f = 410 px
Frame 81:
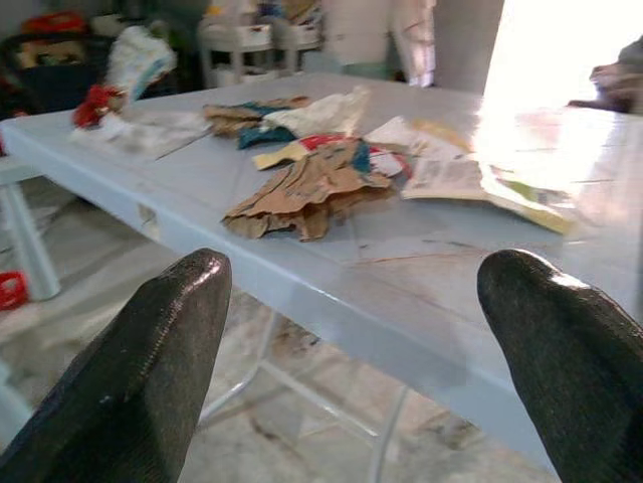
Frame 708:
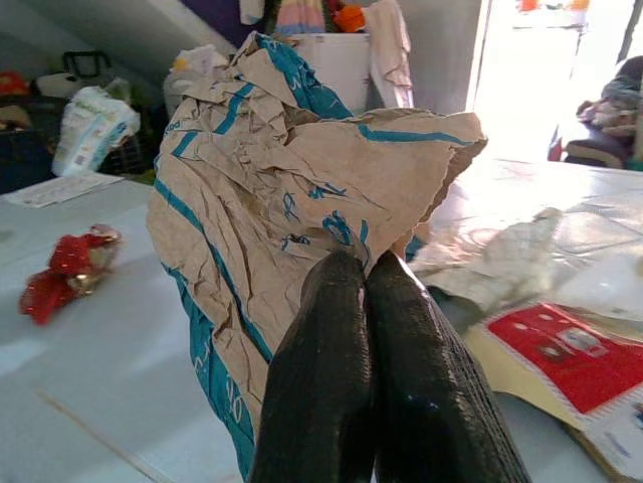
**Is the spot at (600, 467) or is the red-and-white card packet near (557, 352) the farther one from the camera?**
the red-and-white card packet near (557, 352)

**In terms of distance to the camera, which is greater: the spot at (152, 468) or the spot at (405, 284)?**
the spot at (152, 468)

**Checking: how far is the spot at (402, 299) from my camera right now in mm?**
70mm

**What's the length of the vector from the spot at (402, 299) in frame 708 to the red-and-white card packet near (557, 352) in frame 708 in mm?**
204mm

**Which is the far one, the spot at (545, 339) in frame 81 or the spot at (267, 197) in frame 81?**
the spot at (267, 197) in frame 81

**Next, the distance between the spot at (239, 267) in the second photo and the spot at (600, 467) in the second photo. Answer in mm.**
189mm

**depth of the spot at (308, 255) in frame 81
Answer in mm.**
290mm

